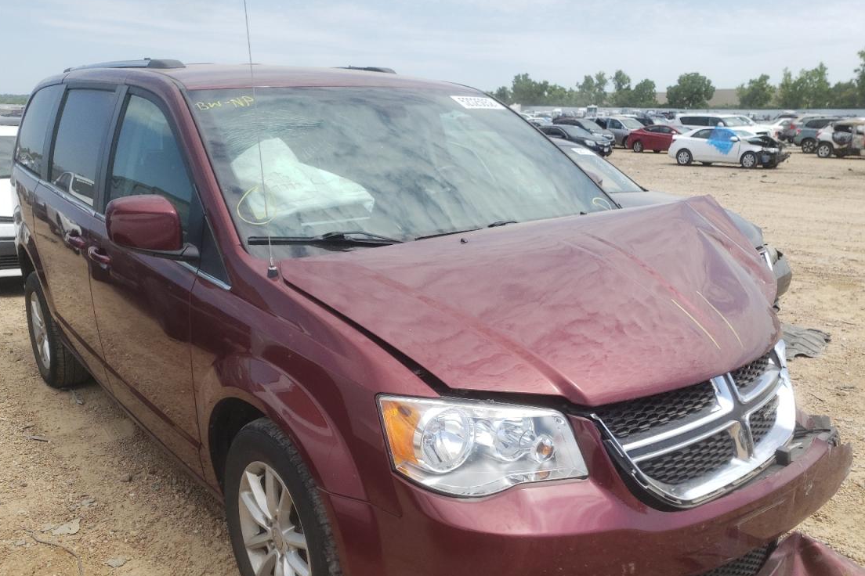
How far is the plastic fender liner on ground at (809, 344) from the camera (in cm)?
587.9
